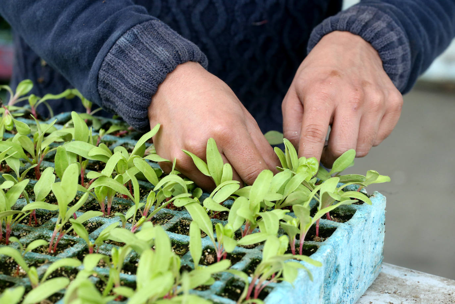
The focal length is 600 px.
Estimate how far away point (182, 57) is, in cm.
56.8
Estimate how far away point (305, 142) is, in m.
0.56
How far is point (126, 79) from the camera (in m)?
0.57
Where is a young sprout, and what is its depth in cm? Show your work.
Location: (63, 202)
Opposite edges: (54, 252), (75, 162)
Apparent span = sqrt((75 - 54)**2 + (252 - 162)**2) = 92 px
Physical span ~ 6.7 cm
Distance = focal length * physical span / apparent span = 600 * 6.7 / 92 = 43.7 cm
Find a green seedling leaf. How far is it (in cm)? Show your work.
Location: (214, 161)
Opposite edges: (210, 137), (218, 184)
Apparent span = sqrt((218 - 210)**2 + (184 - 137)**2) = 48 px
Physical span ~ 4.0 cm
Distance = focal length * physical span / apparent span = 600 * 4.0 / 48 = 50.0 cm
